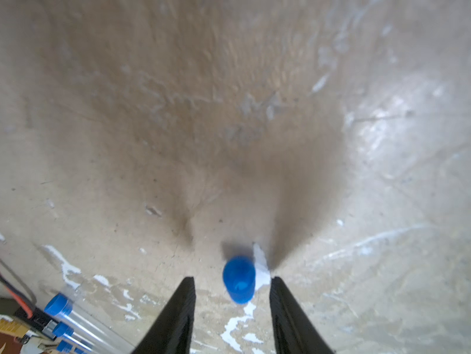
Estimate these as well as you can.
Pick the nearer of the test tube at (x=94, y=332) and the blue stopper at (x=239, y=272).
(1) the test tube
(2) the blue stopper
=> 2
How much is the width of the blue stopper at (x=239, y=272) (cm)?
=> 1.6 cm.
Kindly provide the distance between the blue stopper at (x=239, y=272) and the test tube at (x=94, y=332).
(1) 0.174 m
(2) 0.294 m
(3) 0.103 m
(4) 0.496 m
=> 2
